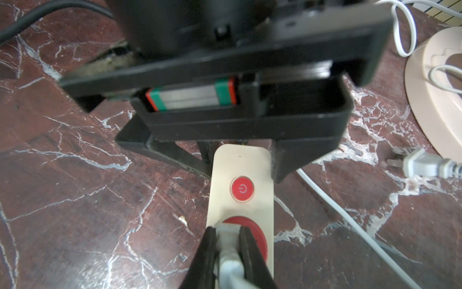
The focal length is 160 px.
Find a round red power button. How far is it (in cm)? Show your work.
Position in the image: (242, 188)
Edges: (234, 180), (251, 197)
Size in pixels = sqrt((251 - 234)^2 + (197 - 180)^2) = 24 px
Actual size: about 1.6 cm
Distance = focal length * actual size / size in pixels = 160 * 1.6 / 24 = 10.7 cm
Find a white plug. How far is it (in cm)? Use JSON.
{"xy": [230, 260], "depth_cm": 6.7}
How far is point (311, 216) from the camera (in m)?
0.147
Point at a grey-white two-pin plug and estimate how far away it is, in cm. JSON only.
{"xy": [417, 162], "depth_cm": 14.5}
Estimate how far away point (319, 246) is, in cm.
14.0
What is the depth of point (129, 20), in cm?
4.5
